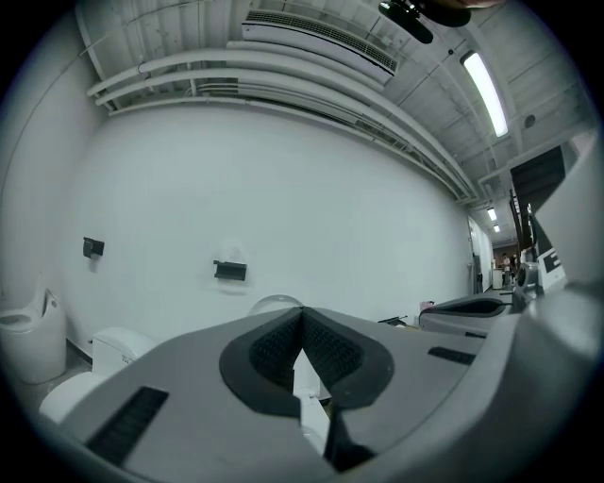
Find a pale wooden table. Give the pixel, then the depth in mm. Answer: No pale wooden table in view
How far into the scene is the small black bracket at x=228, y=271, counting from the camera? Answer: Approximately 735 millimetres
